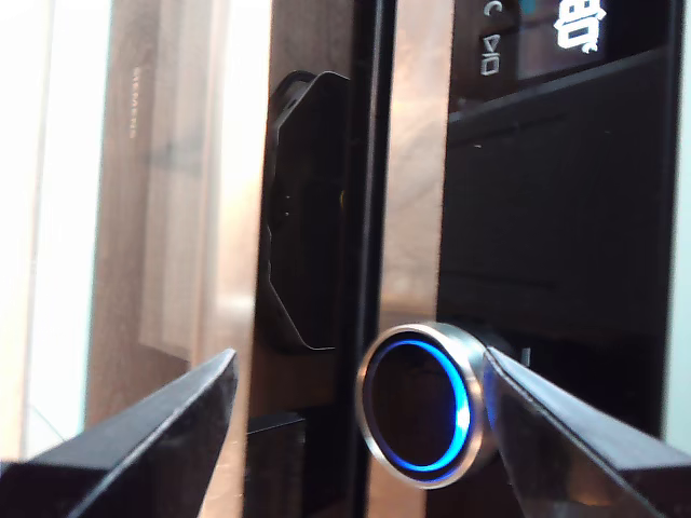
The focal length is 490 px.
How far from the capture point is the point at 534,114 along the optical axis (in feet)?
0.521

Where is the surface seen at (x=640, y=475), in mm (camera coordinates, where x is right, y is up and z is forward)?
(43, -32, 73)

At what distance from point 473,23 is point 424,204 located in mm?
67

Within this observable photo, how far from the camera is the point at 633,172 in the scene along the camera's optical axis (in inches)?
5.35

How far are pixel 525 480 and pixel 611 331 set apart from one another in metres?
0.053

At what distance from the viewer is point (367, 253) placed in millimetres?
205

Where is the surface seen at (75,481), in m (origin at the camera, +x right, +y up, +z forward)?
(-0.038, -0.031, 0.068)

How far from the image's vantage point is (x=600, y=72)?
0.144 metres

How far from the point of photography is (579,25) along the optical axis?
150 millimetres

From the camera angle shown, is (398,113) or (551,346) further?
(398,113)

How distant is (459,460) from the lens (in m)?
0.151

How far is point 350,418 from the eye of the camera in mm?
207

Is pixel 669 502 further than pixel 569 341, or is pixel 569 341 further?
pixel 569 341

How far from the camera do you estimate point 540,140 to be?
15.7 centimetres

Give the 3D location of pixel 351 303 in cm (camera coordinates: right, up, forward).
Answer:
(0.0, -1.9, 21.0)

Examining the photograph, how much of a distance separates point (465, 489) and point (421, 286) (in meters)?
0.071

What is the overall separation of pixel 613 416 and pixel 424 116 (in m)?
0.121

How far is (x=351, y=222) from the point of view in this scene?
21.2 centimetres

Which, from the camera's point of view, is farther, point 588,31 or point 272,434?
point 272,434

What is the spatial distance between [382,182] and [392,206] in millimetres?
12

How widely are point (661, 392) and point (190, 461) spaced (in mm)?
115

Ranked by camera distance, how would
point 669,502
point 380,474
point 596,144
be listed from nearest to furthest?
point 669,502, point 596,144, point 380,474

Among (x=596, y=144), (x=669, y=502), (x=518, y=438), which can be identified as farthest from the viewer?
(x=596, y=144)
